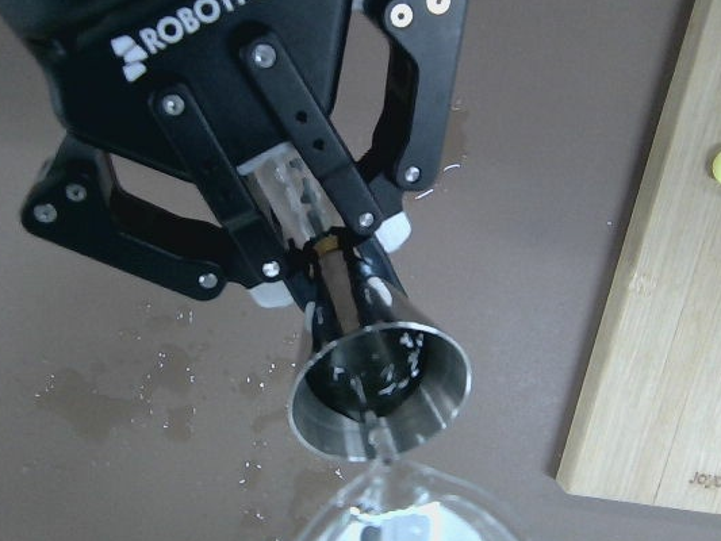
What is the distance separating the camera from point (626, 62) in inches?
14.64

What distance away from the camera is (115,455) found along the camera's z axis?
1.225ft

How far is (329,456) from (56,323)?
0.25 m

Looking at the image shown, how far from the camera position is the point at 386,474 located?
40.1cm

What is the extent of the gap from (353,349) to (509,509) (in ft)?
1.01

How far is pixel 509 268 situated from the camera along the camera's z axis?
15.28 inches

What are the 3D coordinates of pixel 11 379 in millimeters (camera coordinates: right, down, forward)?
(-199, 62, 354)

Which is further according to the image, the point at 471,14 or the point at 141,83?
the point at 471,14

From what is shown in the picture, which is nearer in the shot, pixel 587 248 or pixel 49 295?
pixel 49 295

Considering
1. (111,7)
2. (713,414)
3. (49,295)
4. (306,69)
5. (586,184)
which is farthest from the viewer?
(713,414)

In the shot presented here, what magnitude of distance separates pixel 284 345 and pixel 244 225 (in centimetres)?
20.5

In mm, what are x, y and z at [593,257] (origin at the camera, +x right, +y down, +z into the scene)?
(146, -8, 395)

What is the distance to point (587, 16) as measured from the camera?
14.27 inches

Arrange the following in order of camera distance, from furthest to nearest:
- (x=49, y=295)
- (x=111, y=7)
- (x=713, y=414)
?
(x=713, y=414), (x=49, y=295), (x=111, y=7)

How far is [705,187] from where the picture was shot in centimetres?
37.8

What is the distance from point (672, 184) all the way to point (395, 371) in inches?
11.03

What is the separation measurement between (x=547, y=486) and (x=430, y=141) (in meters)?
0.32

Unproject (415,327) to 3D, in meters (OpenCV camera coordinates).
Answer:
(0.013, 0.014, 0.150)

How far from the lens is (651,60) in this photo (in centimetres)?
37.4

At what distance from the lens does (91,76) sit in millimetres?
152

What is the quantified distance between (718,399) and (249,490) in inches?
12.07

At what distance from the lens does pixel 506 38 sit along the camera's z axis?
358 mm
